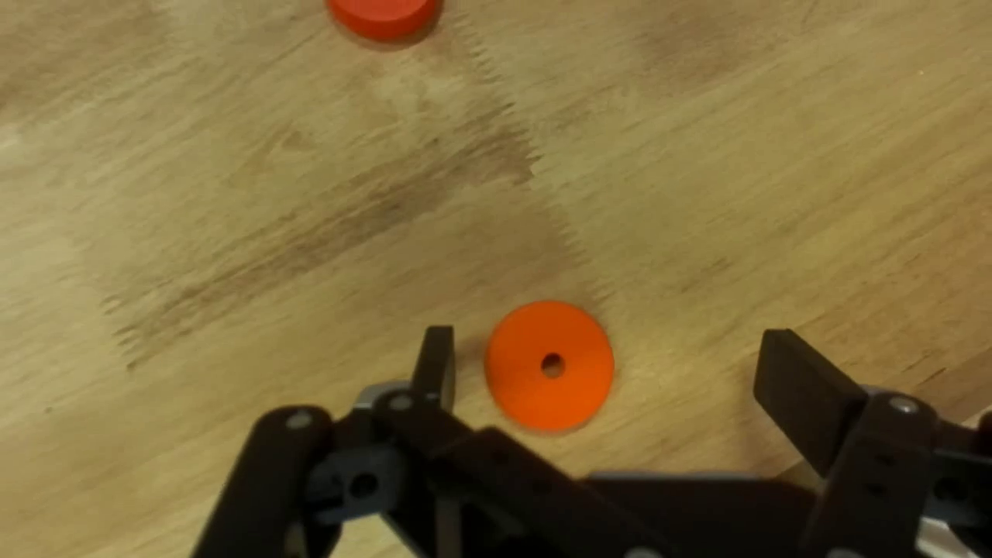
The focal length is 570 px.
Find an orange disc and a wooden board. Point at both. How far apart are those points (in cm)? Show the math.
Orange disc: at (549, 353), depth ≈ 16.6 cm
Wooden board: at (697, 165), depth ≈ 18.1 cm
Offset across the image ≈ 7.6 cm
Depth offset = 18.1 − 16.6 = 1.5 cm
Distance = √(offset across the image² + depth offset²) = √(7.6² + 1.5²) = 7.7 cm
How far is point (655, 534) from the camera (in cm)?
7.4
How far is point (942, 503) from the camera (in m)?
0.114
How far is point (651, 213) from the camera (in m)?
0.178
